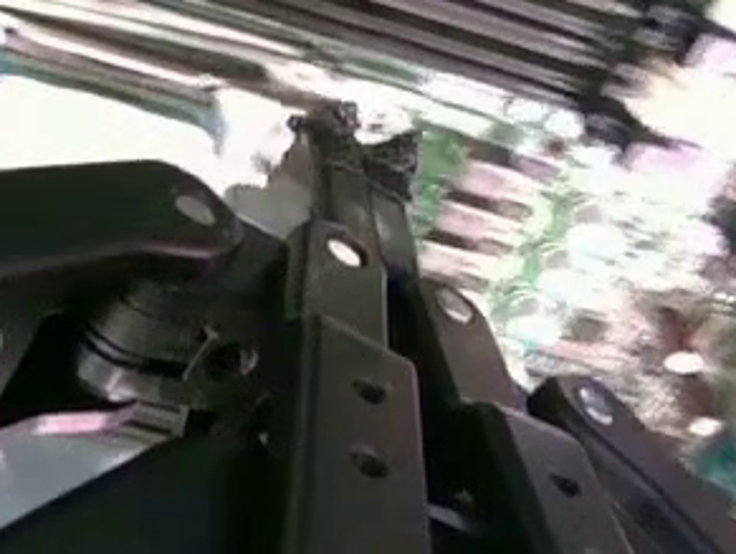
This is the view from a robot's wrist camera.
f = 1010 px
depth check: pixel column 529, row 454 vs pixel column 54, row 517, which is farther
Pixel column 529, row 454
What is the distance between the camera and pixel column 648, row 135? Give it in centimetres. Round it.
16 cm
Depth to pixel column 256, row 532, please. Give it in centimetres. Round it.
8 cm
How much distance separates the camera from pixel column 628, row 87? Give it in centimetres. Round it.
16 cm
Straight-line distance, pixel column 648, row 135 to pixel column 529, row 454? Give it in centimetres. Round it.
8 cm
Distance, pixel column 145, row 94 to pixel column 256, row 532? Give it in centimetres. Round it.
11 cm
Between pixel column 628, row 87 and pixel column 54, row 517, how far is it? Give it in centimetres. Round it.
12 cm
